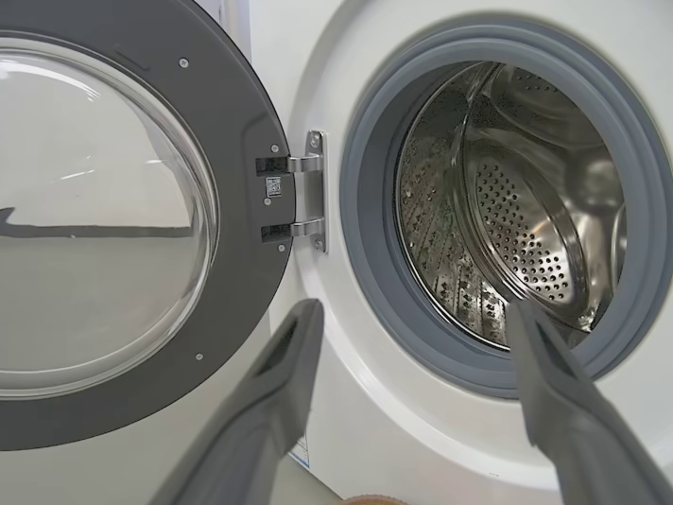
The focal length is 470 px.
* **distance the surface at (43,343) to the surface at (496,353):** 44 cm.
* **estimated 3D distance, the surface at (401,64) to the surface at (88,182):** 29 cm.
* **viewer distance to the surface at (496,353):** 48 cm.
* **the surface at (293,416) or the surface at (43,343) farther away:** The surface at (43,343).
* **3D dist the surface at (349,418) to the surface at (293,416):** 53 cm.
* **greater camera distance (the surface at (401,64), the surface at (349,418)):** The surface at (349,418).
* **the surface at (88,182) observed depth:** 42 cm.
* **the surface at (153,226) distance to camera:** 46 cm.
